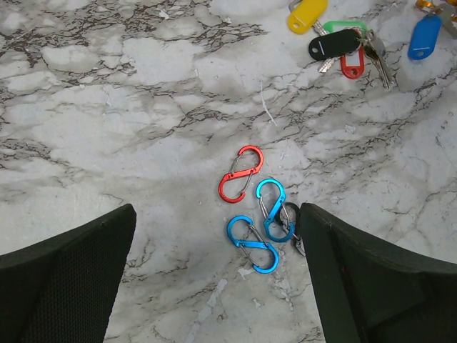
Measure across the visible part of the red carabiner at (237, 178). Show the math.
True size ≈ 5.1 cm
Edge pixels: (225, 200), (257, 146)
Apparent size = √((257 - 225)² + (200 - 146)²) = 63 px
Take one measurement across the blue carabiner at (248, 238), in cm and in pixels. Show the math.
True size ≈ 5.1 cm
Edge pixels: (232, 218), (273, 269)
Apparent size = √((273 - 232)² + (269 - 218)²) = 65 px
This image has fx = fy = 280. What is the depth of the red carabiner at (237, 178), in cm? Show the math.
Depth = focal length × true size / apparent size = 280 × 5.1 / 63 = 22.7 cm
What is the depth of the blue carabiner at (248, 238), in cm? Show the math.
Depth = focal length × true size / apparent size = 280 × 5.1 / 65 = 22.0 cm
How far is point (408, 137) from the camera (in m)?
0.270
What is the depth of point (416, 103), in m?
0.278
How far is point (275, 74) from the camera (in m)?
0.249
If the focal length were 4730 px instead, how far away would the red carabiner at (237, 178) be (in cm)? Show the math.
Depth = focal length × true size / apparent size = 4730 × 5.1 / 63 = 382.9 cm
